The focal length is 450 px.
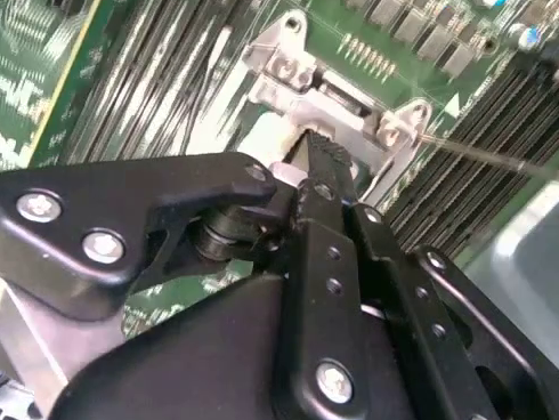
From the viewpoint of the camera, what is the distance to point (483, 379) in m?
0.10

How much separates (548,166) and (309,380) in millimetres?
159

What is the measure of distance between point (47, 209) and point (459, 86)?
145 millimetres

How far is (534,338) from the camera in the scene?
158 mm

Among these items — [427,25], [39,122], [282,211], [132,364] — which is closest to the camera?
[132,364]

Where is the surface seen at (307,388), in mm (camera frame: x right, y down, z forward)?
(4, 24, 63)

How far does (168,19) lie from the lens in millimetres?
151

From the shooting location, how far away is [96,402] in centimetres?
5.6

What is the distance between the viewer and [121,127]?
0.17m

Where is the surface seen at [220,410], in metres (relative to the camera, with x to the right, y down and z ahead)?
(-0.008, 0.027, 0.062)

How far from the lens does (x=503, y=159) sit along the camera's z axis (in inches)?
6.91

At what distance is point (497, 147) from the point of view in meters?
0.17

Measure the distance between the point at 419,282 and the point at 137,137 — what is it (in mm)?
119

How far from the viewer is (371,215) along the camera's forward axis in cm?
13.4

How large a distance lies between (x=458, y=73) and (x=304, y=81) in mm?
55

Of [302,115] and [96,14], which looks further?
[302,115]

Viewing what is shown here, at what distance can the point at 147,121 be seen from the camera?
0.17 meters

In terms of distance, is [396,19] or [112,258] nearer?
[112,258]

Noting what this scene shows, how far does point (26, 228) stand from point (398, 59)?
0.13 m

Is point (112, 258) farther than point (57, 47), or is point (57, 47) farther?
point (57, 47)

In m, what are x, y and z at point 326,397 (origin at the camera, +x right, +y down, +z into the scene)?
(0.007, 0.026, 0.063)

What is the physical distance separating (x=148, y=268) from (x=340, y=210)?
0.175 feet

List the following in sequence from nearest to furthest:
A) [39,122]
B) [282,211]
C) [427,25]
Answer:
1. [282,211]
2. [427,25]
3. [39,122]
